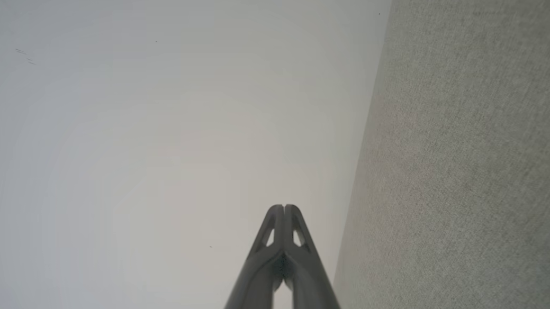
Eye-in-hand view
Question: Where along the depth axis is the point at <431, 234>, counting from the camera? Measure in cm. Digits only.
Answer: 19.7

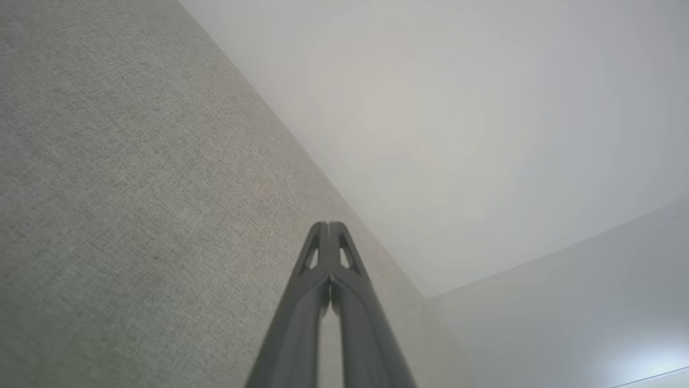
Question: Where along the depth axis is the point at <333, 385>, counting from the camera? Measure in cm. Digits only.
Answer: 24.0

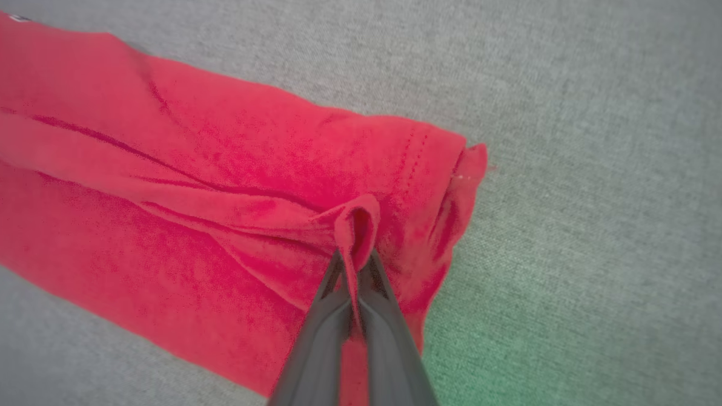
Question: Where along the depth axis is the point at <683, 149>, counting from the camera? Measure in cm. Digits only.
Answer: 11.3

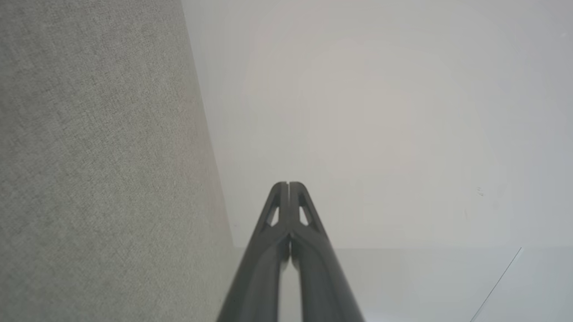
Question: Where along the depth axis is the point at <33, 6>, counting from the camera? Measure in cm. Digits only.
Answer: 13.2

